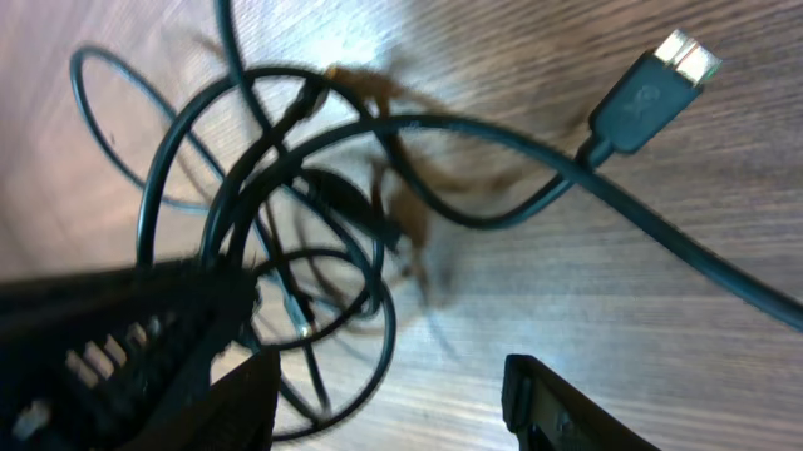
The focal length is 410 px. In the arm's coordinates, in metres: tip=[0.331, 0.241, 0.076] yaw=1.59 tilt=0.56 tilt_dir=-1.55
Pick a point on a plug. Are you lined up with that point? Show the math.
Plug: at (659, 87)
Where the gripper would land: (514, 235)
Gap right in the picture ≈ 0.037 m
Gap up in the picture ≈ 0.061 m
Picture right, in the arm's axes = (cos(yaw), sin(yaw)) = (cos(1.59), sin(1.59)) = (-0.019, 1.000)
Picture up, in the arm's axes = (-sin(yaw), cos(yaw)) = (-1.000, -0.019)
Move = gap right · picture right + gap up · picture up = 0.037 · (-0.019, 1.000) + 0.061 · (-1.000, -0.019) = (-0.062, 0.036) m
Target = tip + move = (0.331, 0.241) + (-0.062, 0.036) = (0.269, 0.277) m
Distance to move = √((-0.062)² + 0.036²) = 0.072 m
Lined up (within 0.02 m)? 0.072 ≥ 0.02, so no
